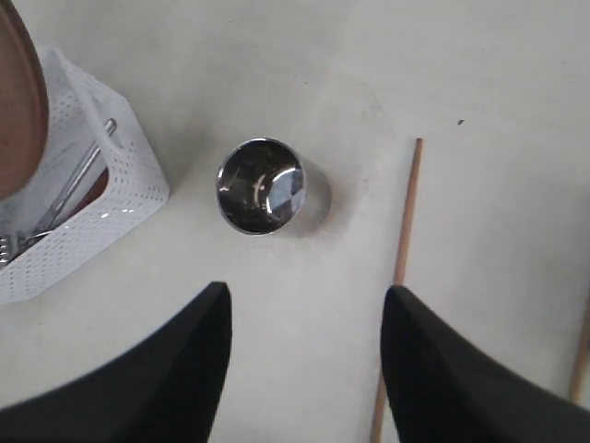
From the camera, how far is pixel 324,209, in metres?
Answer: 0.355 metres
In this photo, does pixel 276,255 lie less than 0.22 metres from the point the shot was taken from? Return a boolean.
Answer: False
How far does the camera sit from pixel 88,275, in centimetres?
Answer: 44.2 centimetres
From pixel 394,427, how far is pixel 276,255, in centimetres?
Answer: 15.7 centimetres
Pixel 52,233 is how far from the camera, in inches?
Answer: 13.9 inches
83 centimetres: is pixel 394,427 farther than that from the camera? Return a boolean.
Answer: False
